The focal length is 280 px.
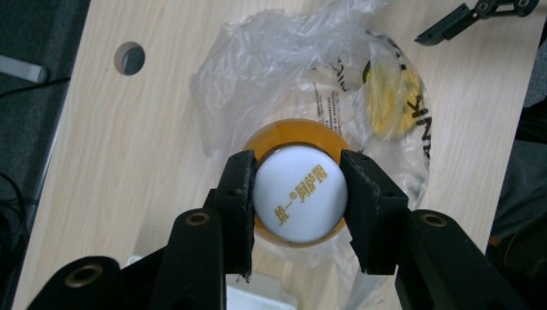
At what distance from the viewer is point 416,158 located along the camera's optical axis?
29.4cm

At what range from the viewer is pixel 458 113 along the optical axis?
0.34 meters

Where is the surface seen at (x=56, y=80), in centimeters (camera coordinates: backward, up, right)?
(-119.2, 31.9, -93.4)

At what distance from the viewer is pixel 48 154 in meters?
1.18

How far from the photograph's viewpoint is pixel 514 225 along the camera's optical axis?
15.72 inches

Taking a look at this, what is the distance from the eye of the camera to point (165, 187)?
1.276 feet

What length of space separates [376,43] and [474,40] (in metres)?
0.14

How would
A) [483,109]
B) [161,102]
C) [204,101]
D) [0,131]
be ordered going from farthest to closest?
1. [0,131]
2. [161,102]
3. [483,109]
4. [204,101]

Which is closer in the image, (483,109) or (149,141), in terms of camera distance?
(483,109)

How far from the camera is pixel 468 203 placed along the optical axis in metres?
0.34

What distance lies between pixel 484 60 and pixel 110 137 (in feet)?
1.66

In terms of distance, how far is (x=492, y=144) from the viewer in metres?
0.34

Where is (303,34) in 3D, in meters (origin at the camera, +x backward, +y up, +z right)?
(-0.299, 0.130, 0.032)

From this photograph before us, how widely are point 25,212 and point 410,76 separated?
1.54 metres

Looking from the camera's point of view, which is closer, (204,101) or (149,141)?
(204,101)

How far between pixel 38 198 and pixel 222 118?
130.8 cm

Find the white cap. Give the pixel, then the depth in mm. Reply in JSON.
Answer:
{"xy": [299, 194], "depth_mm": 87}

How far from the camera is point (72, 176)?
1.341 feet
